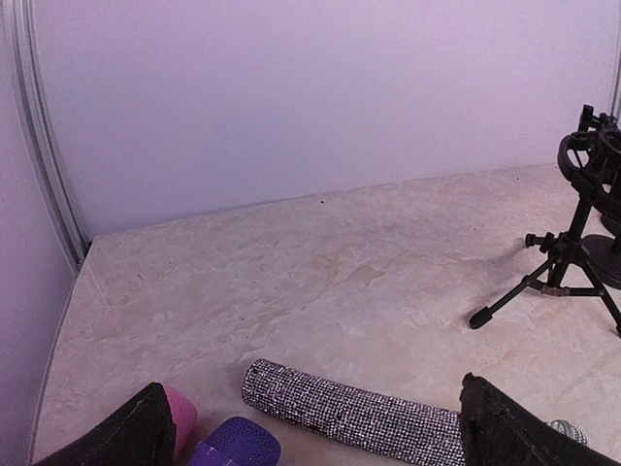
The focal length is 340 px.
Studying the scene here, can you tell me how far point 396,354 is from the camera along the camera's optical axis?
0.874ft

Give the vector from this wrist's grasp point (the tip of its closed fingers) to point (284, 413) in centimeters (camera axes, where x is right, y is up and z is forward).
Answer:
(-1.9, -6.5, 10.7)

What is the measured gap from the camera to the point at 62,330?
0.282 m

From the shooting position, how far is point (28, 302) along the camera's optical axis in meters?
0.280

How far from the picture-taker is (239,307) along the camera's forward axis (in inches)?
12.62

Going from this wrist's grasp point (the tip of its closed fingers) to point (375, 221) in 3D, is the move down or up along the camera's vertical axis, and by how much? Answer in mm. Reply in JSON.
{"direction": "up", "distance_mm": 66}

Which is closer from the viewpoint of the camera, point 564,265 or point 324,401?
point 324,401

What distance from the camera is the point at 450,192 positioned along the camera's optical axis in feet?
1.685

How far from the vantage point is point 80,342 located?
273 millimetres

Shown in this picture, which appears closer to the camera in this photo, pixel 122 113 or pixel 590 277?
pixel 590 277

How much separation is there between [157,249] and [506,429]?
1.374ft

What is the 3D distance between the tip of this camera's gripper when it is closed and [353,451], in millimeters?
143

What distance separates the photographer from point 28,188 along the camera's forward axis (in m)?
0.317

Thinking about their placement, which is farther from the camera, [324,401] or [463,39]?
[463,39]

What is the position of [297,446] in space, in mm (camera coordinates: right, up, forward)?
(-10, -144, 202)

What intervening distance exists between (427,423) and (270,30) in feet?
1.433

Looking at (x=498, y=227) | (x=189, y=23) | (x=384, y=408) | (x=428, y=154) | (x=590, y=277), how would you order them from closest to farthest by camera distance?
(x=384, y=408), (x=590, y=277), (x=189, y=23), (x=498, y=227), (x=428, y=154)

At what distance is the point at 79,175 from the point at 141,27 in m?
0.213

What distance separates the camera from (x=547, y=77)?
0.524m

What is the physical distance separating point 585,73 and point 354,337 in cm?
78.8

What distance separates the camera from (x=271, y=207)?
48.7 centimetres

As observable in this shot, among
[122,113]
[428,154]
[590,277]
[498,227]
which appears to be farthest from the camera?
[428,154]

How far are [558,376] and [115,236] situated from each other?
54.6cm

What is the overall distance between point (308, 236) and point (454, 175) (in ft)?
1.044

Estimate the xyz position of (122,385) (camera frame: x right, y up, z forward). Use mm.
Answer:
(-158, -127, 237)

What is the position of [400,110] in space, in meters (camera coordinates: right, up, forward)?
(0.133, 0.185, 0.481)

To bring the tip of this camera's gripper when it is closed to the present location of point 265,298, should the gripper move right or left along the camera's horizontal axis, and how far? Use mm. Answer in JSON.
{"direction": "left", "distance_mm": 46}
